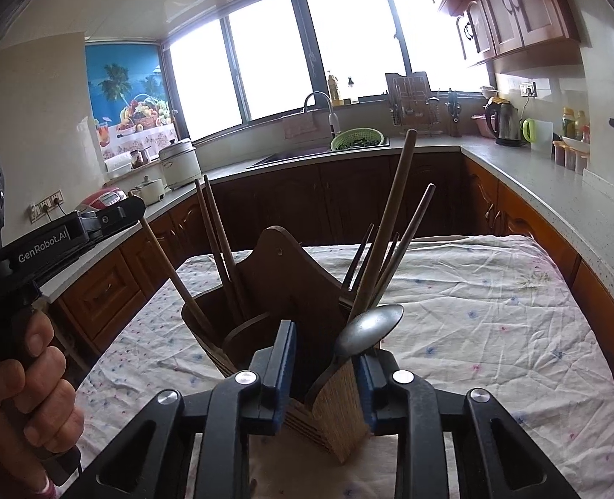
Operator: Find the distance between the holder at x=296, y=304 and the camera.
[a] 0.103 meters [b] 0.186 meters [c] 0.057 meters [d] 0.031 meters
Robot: b
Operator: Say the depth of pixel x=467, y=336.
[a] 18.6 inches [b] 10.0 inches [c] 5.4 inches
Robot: b
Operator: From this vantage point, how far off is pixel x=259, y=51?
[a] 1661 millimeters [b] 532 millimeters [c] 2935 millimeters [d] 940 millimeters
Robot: a
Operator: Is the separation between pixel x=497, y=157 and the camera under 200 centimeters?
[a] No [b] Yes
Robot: b
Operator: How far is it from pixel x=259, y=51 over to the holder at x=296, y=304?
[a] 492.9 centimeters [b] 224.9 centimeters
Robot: b
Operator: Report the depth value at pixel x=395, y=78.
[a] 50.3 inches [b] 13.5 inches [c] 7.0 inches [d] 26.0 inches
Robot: a
